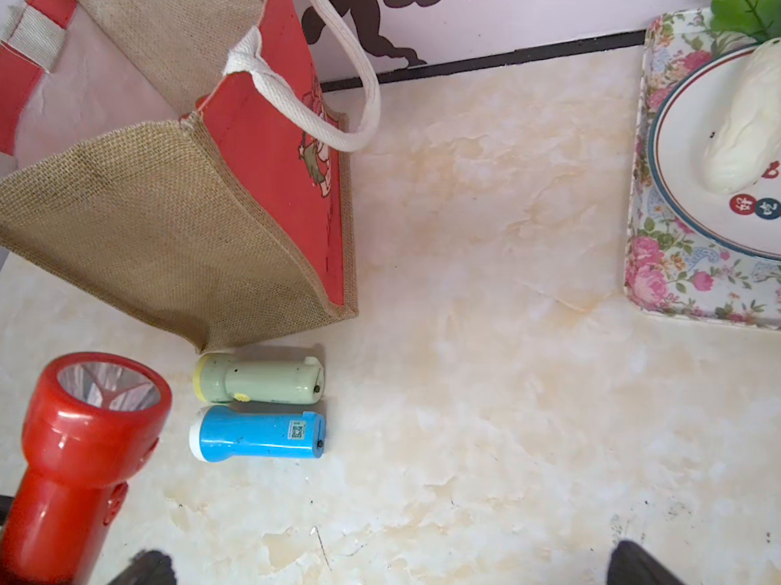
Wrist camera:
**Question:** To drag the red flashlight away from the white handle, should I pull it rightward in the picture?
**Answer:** no

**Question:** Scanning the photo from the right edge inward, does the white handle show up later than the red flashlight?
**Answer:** no

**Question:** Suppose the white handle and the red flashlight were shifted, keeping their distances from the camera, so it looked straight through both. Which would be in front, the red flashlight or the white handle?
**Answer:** the red flashlight

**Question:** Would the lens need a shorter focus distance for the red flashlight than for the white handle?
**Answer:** yes

